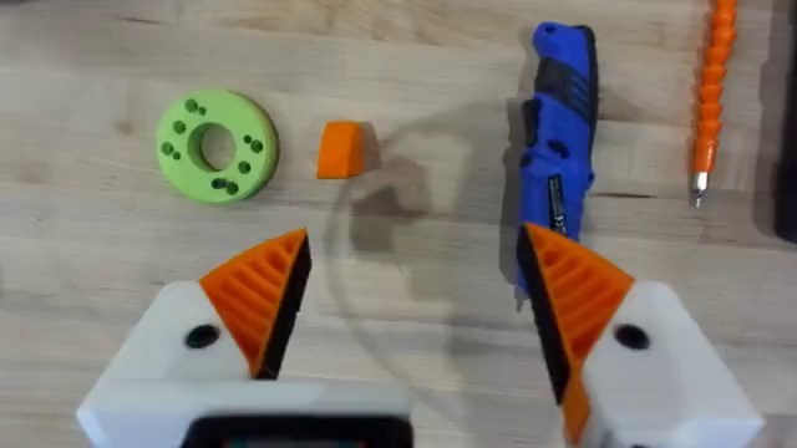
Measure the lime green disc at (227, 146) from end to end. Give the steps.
Actual span ≈ 9.1 cm
Edges: (157, 146), (275, 146)
Span in pixels = 275 - 157 = 118 px
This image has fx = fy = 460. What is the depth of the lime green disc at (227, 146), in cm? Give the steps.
Depth = focal length · actual span / span in pixels = 460 · 9.1 / 118 = 35.5 cm
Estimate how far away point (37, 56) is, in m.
0.361
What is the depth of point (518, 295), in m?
0.379
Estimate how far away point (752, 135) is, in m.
0.359
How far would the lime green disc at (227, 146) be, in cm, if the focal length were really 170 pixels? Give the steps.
Depth = focal length · actual span / span in pixels = 170 · 9.1 / 118 = 13.1 cm
